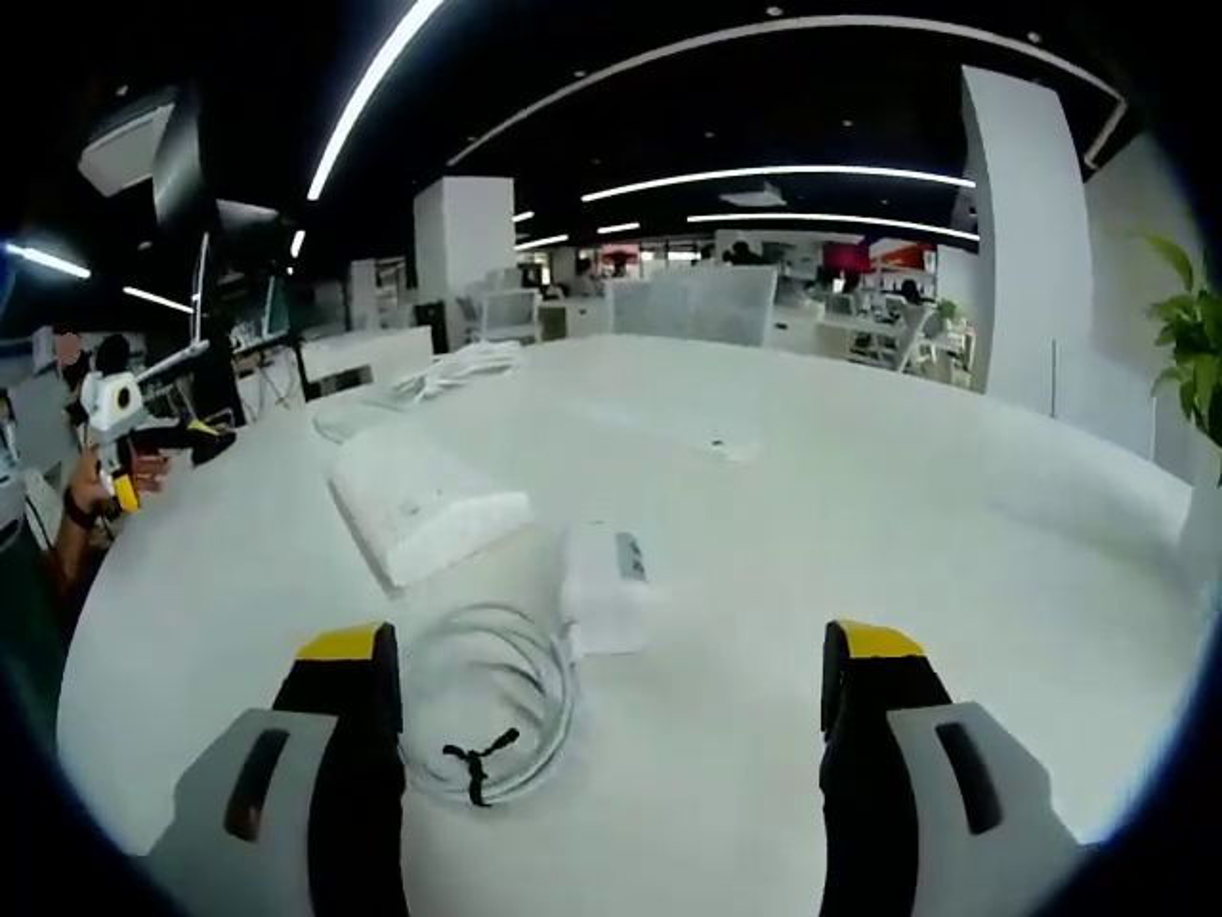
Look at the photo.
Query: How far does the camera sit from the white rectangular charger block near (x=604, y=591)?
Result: 5.4 in
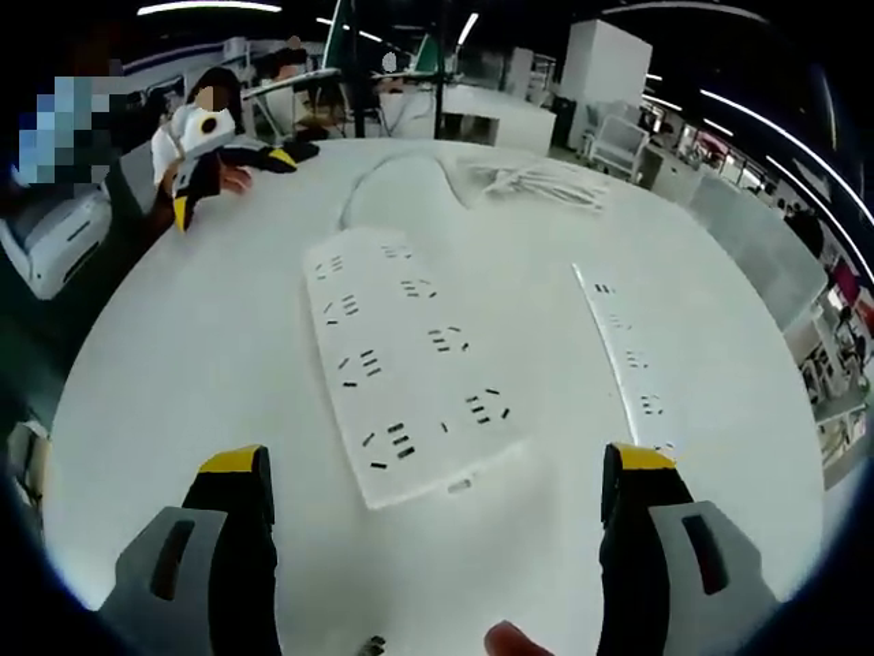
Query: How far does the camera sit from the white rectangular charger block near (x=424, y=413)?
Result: 5.1 in
